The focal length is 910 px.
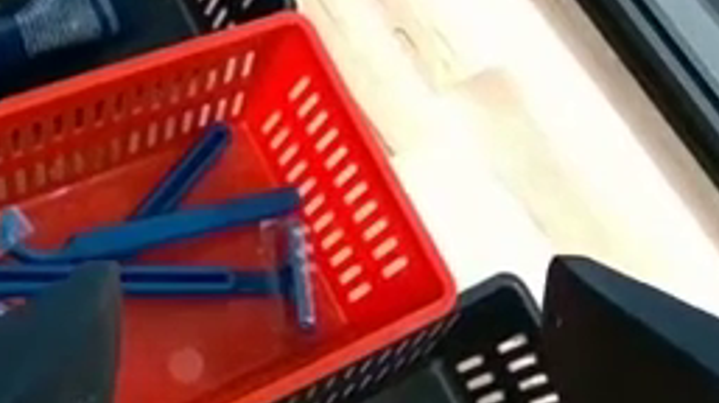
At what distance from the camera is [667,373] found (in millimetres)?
85

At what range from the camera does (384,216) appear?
11.95 inches

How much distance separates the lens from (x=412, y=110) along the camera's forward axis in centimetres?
38.0

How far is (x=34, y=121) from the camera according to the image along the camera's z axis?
27.6 cm

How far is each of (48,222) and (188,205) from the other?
0.050 meters

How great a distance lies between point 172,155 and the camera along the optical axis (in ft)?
1.096

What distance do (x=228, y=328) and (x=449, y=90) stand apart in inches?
5.62

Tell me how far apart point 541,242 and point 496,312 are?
7.5 cm

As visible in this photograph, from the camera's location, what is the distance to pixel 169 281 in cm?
30.6

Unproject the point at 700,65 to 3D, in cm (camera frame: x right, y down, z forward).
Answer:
(14.8, -6.0, 41.3)

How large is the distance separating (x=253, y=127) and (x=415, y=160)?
69 mm

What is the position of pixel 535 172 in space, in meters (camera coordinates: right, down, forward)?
(0.072, -0.013, 0.388)

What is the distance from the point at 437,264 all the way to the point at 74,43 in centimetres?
14.7

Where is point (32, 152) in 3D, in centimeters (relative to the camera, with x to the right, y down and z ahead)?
(-10.7, -1.6, 28.8)

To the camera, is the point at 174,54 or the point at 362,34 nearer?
the point at 174,54

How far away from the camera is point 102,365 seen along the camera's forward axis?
9.4 centimetres

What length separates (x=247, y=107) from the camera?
33.9cm

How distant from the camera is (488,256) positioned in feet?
1.203

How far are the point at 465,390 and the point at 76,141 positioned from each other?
16.2cm
